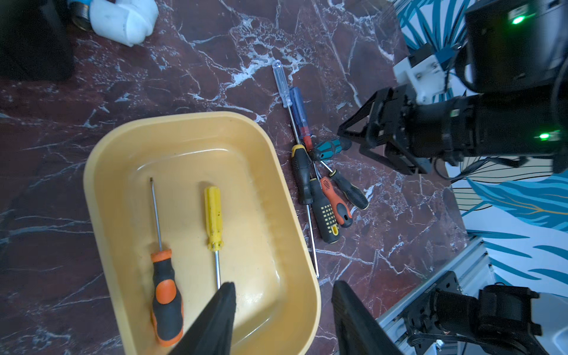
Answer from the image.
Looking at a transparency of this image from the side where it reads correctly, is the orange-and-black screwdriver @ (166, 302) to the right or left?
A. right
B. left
B
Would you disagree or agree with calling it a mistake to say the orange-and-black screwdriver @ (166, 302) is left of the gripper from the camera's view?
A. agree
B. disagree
B
